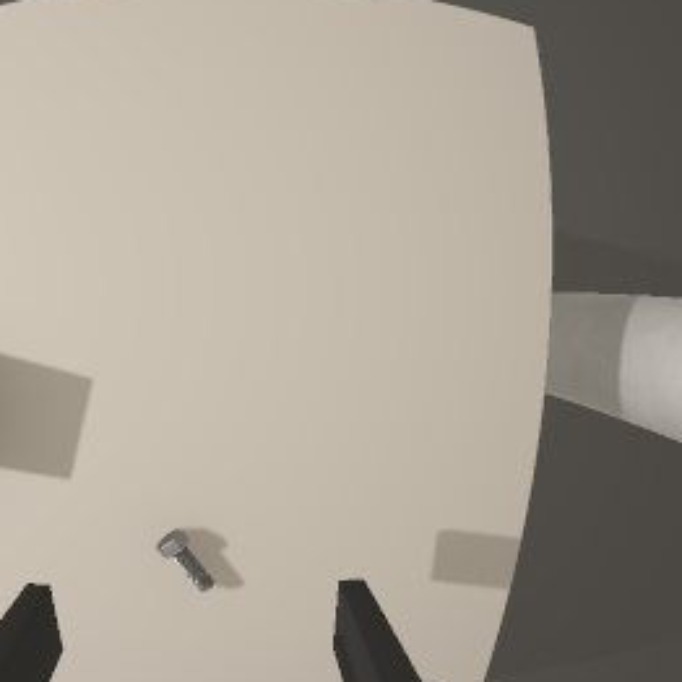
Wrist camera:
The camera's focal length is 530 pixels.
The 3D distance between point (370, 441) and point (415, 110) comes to 0.145 m.
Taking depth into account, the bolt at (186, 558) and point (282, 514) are 0.046 m apart.
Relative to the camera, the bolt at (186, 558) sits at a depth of 0.198 m.
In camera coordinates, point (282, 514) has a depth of 0.216 m.
